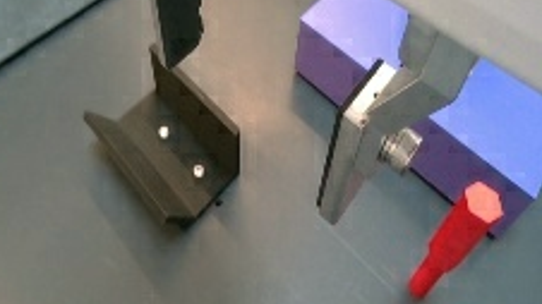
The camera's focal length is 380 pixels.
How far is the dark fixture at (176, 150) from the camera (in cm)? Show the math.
True size ≈ 12.2 cm
Opposite edges: (133, 106), (220, 196)
Size in pixels = √((220 − 133)² + (196 − 106)²) = 125 px
Distance = focal length × true size / size in pixels = 380 × 12.2 / 125 = 37.1 cm
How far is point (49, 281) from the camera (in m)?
0.31
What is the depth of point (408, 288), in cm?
30.8
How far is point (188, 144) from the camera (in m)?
0.37
